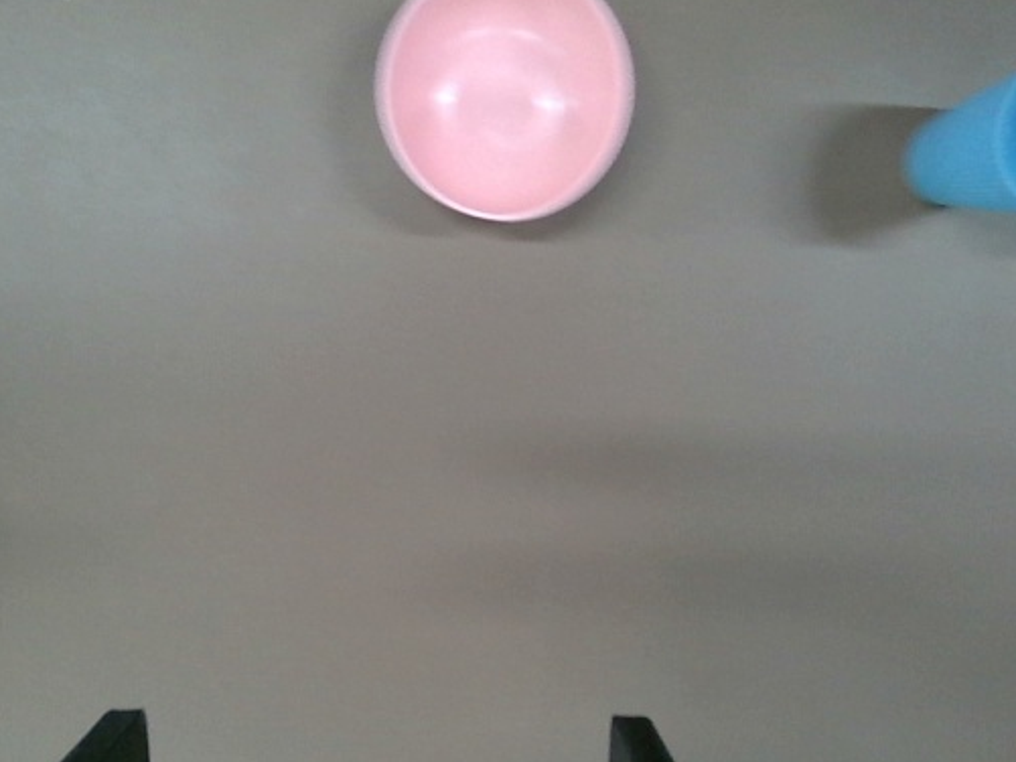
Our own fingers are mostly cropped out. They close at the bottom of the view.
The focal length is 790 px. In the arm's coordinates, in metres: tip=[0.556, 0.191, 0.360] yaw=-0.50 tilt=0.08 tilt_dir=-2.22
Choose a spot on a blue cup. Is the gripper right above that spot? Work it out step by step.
Blue cup: pixel (1004, 150)
Going straight down, the gripper lands at: (423, 428)
Gap right in the picture ≈ 0.297 m
Gap up in the picture ≈ 0.155 m
Picture right, in the arm's axes = (cos(yaw), sin(yaw)) = (cos(-0.50), sin(-0.50)) = (0.878, -0.479)
Picture up, in the arm's axes = (-sin(yaw), cos(yaw)) = (0.479, 0.878)
Move = gap right × picture right + gap up × picture up = 0.297 × (0.878, -0.479) + 0.155 × (0.479, 0.878) = (0.335, -0.006) m
Target = tip + move = (0.556, 0.191) + (0.335, -0.006) = (0.891, 0.185) m
Length of the move = √(0.335² + (-0.006)²) = 0.335 m
Lined up (within 0.02 m)? 0.335 ≥ 0.02, so no
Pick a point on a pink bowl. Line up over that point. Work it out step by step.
Pink bowl: pixel (503, 73)
Going straight down, the gripper lands at: (423, 428)
Gap right in the picture ≈ 0.052 m
Gap up in the picture ≈ 0.215 m
Picture right, in the arm's axes = (cos(yaw), sin(yaw)) = (cos(-0.50), sin(-0.50)) = (0.878, -0.479)
Picture up, in the arm's axes = (-sin(yaw), cos(yaw)) = (0.479, 0.878)
Move = gap right × picture right + gap up × picture up = 0.052 × (0.878, -0.479) + 0.215 × (0.479, 0.878) = (0.149, 0.164) m
Target = tip + move = (0.556, 0.191) + (0.149, 0.164) = (0.705, 0.355) m
Length of the move = √(0.149² + 0.164²) = 0.222 m
Lined up before the move (within 0.02 m)? 0.222 ≥ 0.02, so no
